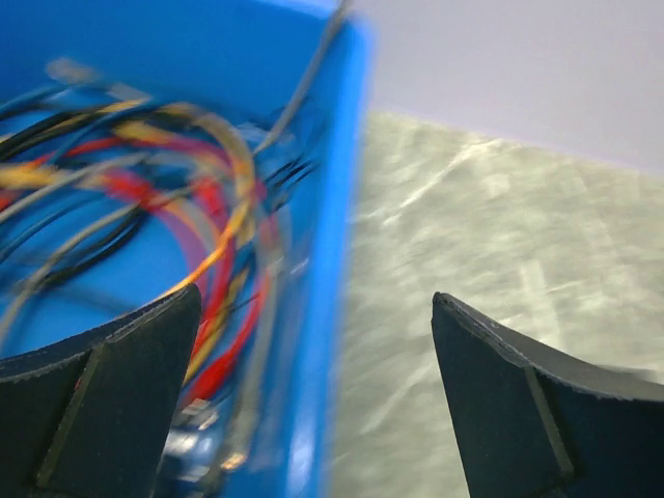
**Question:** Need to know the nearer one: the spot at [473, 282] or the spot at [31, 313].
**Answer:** The spot at [31, 313]

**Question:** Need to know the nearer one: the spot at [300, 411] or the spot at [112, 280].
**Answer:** The spot at [300, 411]

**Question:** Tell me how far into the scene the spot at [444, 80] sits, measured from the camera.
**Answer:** 0.425 m

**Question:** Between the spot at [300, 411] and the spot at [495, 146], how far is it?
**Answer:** 0.411 m

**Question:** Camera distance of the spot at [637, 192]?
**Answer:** 0.473 m

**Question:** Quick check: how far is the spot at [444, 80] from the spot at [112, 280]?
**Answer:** 0.368 m

